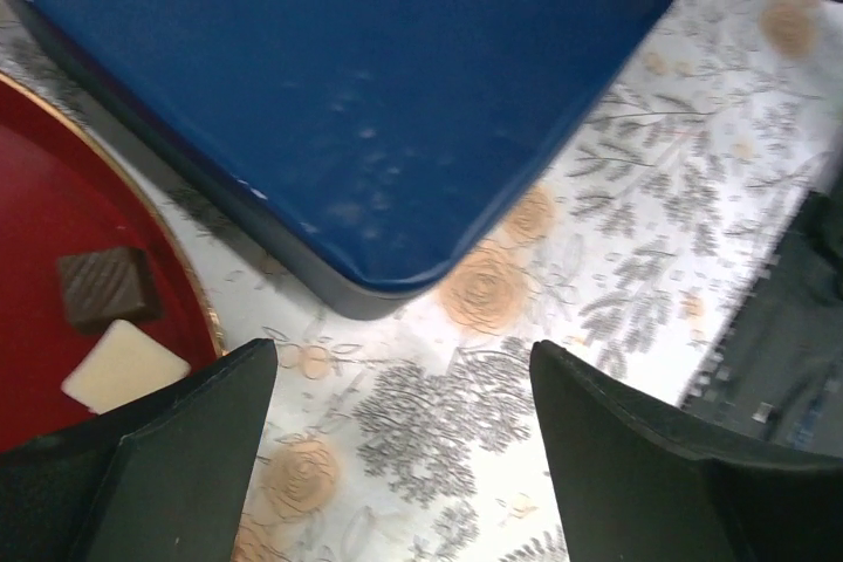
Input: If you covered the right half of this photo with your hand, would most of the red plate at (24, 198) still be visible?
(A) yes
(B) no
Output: A
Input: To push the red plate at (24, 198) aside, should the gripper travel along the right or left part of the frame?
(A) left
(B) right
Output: A
